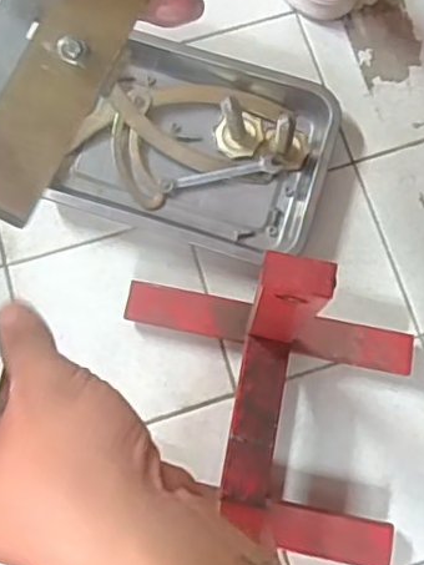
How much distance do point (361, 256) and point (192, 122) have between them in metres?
0.244

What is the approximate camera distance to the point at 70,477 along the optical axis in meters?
0.224

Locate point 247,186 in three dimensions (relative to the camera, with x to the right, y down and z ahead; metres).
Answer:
(0.041, -0.110, 0.805)

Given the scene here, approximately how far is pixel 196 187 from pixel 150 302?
0.464 feet

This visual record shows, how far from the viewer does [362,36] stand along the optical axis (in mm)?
833

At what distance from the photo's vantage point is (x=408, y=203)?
802 mm

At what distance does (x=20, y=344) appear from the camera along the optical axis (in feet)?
0.917

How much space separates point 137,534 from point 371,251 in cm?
61.6

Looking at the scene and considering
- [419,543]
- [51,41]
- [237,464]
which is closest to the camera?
[51,41]

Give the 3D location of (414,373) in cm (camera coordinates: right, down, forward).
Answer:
(21.4, 9.2, 77.5)

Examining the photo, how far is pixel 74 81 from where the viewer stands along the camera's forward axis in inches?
9.81

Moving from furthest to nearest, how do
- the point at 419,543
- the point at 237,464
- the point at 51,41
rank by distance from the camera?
the point at 419,543 → the point at 237,464 → the point at 51,41

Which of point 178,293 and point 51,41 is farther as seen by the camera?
point 178,293

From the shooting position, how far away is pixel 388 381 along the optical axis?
770 mm

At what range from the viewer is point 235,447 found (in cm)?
65.0

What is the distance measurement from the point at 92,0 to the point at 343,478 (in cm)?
61.5

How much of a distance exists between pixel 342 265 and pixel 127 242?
238mm

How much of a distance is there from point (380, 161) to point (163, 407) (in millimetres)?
363

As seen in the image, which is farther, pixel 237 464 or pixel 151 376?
pixel 151 376

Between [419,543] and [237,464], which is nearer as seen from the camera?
[237,464]

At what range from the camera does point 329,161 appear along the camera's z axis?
0.810 m

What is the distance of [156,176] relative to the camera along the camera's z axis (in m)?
0.803

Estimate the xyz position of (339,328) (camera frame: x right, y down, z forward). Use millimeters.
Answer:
(129, 44, 736)
